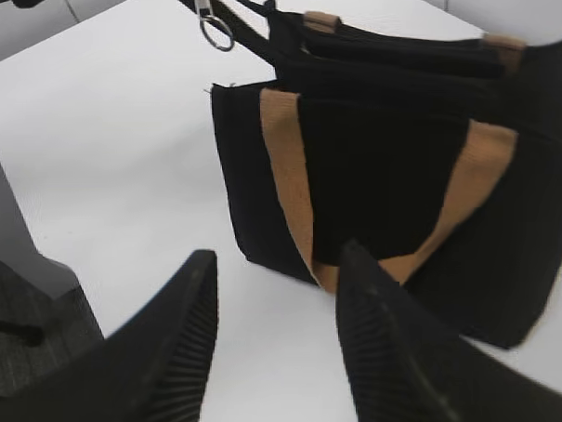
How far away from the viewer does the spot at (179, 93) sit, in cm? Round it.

Approximately 59cm.

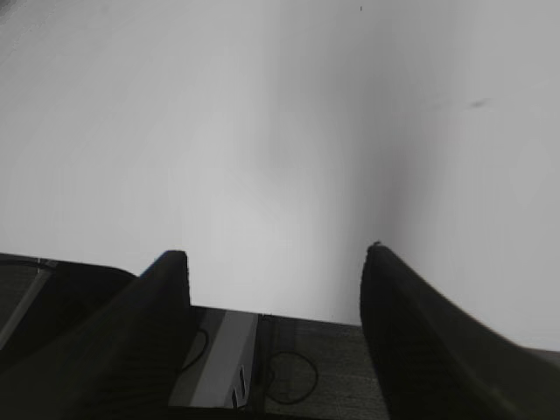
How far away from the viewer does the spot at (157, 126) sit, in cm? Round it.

Approximately 33cm.

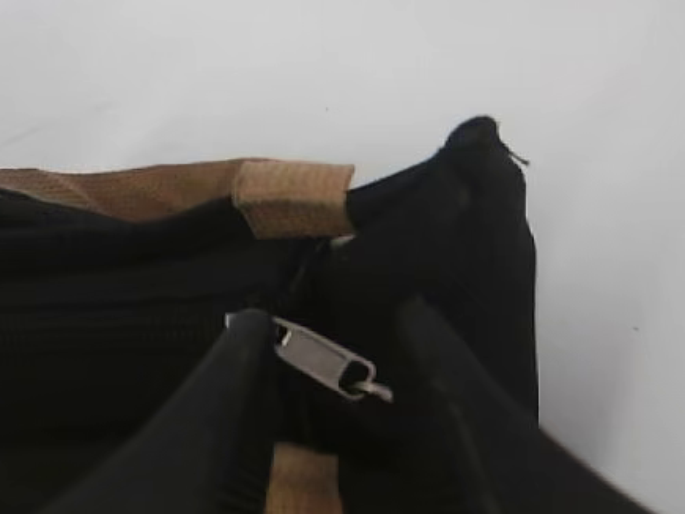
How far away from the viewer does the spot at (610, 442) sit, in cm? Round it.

Approximately 32cm.

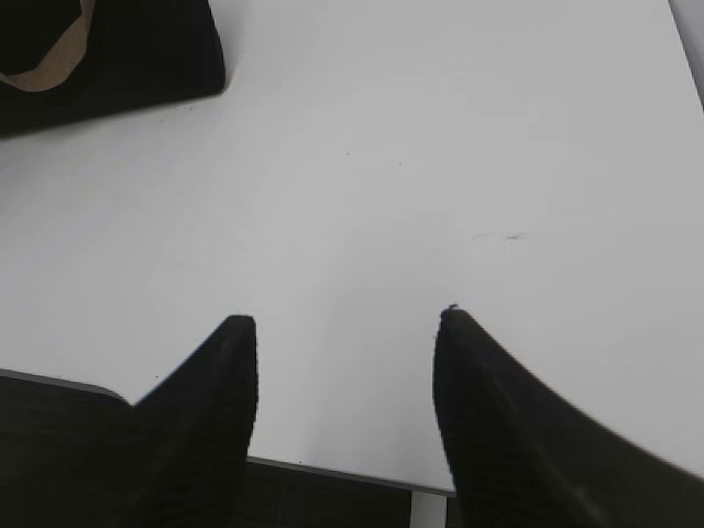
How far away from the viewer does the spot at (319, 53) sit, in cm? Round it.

Approximately 54cm.

